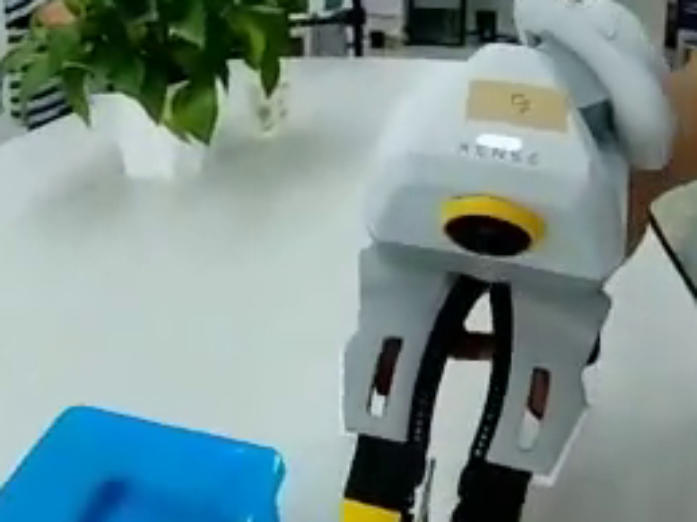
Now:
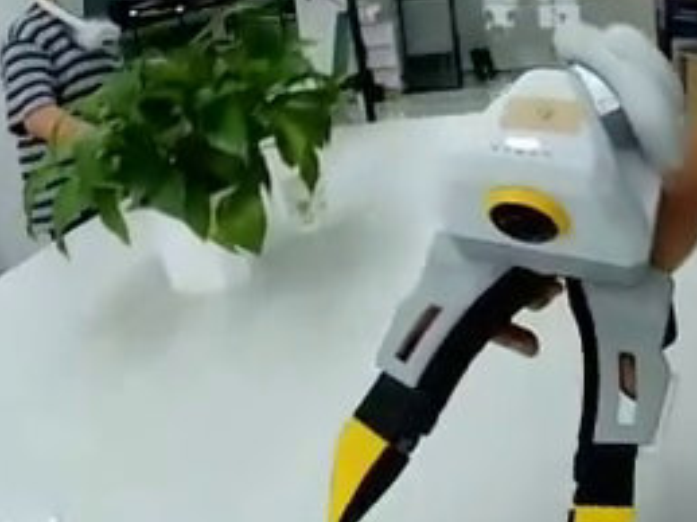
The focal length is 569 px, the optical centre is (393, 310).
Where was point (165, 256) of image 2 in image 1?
[122, 141]
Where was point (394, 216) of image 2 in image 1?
[350, 135]
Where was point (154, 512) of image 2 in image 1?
[58, 354]
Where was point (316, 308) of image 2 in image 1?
[252, 200]
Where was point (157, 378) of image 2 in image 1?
[91, 246]
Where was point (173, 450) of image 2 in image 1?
[88, 304]
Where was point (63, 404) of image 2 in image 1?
[1, 264]
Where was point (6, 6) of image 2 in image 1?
out of view
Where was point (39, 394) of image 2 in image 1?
out of view
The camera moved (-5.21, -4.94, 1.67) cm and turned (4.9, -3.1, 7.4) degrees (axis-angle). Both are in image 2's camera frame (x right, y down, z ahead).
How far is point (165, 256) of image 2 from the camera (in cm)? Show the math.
In image 1: (122, 141)
Lens distortion: too large to triangulate
Depth by eye ≈ 68.8 cm
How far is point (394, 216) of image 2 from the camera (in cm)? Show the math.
In image 1: (350, 135)
Lens distortion: too large to triangulate
Depth by eye ≈ 88.5 cm
